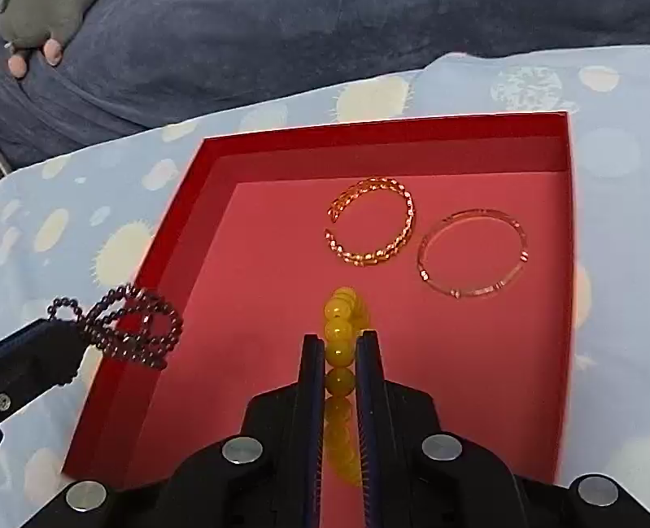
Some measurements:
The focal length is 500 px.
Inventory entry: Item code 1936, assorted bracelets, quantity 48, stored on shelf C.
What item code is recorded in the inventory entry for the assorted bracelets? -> Item code 1936
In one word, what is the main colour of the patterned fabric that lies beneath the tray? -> Blue
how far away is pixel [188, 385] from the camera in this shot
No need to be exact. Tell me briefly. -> Roughly 30 centimeters.
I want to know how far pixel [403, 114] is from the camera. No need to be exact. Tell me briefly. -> Approximately 35 centimeters.
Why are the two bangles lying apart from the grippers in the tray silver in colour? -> They are not silver; both bangles are gold-toned.
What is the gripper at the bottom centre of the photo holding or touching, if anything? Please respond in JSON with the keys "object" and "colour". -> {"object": "beaded bracelet", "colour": "yellow"}
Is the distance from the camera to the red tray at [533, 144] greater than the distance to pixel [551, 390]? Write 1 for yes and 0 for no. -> 1
